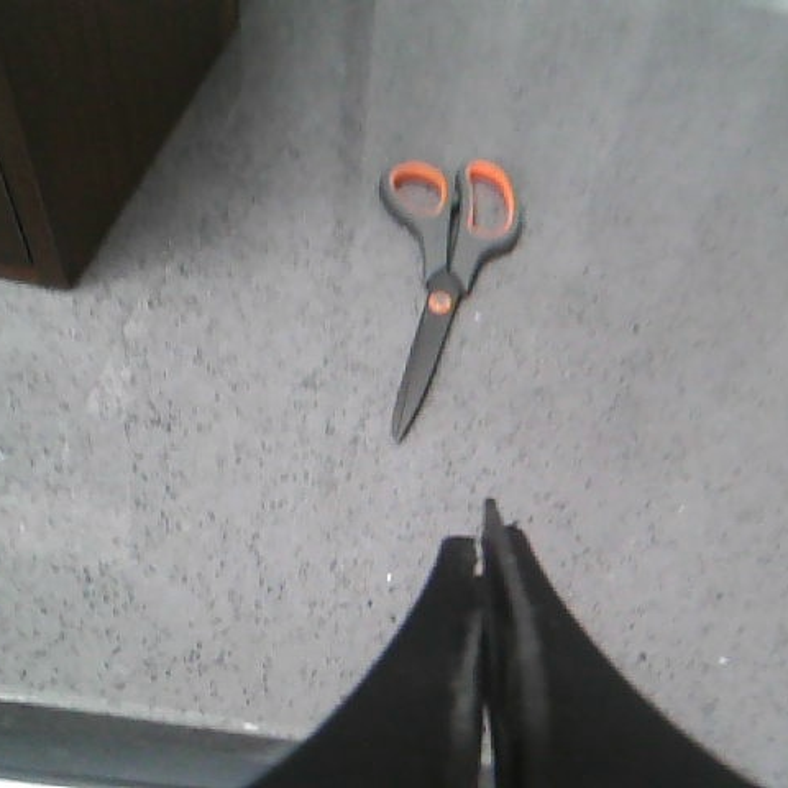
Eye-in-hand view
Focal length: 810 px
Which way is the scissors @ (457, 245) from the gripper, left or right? left
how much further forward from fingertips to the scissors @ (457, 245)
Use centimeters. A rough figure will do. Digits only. 32
